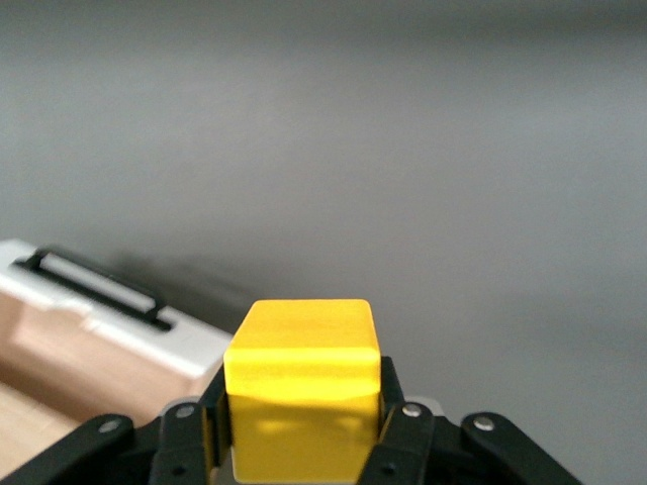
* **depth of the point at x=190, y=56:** 513mm
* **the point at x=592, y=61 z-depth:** 436mm
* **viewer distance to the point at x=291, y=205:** 529mm
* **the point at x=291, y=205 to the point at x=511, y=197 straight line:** 278mm
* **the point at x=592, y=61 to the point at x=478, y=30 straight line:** 131mm
